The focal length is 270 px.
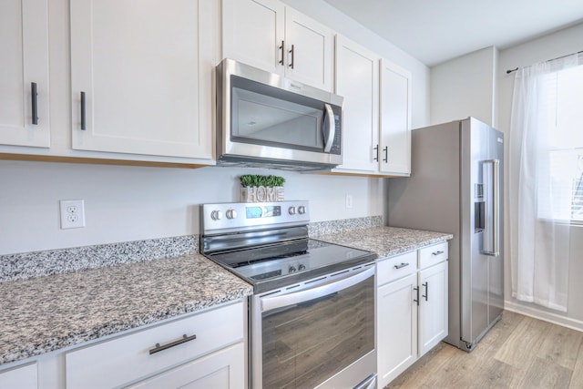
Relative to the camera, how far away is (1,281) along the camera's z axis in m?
1.03

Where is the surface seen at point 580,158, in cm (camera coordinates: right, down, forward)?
(244, -31, 229)

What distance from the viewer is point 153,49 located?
1097 mm

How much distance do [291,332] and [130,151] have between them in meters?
0.97

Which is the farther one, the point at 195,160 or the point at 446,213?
the point at 446,213

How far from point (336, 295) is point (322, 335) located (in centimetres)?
19

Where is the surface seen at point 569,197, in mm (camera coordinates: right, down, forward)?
(2392, 23, 2330)

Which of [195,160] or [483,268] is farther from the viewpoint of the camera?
[483,268]

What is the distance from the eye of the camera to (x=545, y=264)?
8.05ft

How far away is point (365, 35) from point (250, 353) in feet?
8.57

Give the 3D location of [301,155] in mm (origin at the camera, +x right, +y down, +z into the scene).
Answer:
(57, -214, 1482)

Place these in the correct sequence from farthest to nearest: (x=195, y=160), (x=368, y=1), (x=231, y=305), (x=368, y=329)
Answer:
(x=368, y=1)
(x=368, y=329)
(x=195, y=160)
(x=231, y=305)

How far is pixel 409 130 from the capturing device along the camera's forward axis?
91.6 inches

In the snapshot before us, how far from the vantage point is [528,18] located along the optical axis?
223 centimetres

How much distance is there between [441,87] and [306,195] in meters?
2.29

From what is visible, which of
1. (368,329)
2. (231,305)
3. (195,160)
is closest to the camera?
(231,305)

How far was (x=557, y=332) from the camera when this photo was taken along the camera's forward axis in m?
2.34

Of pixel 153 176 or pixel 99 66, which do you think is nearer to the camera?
pixel 99 66

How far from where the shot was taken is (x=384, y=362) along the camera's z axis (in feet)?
5.27

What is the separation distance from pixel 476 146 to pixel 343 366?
184 cm

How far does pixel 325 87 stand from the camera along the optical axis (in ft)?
5.52

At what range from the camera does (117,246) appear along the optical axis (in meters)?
1.27

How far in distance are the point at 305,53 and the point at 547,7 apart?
2.06 meters
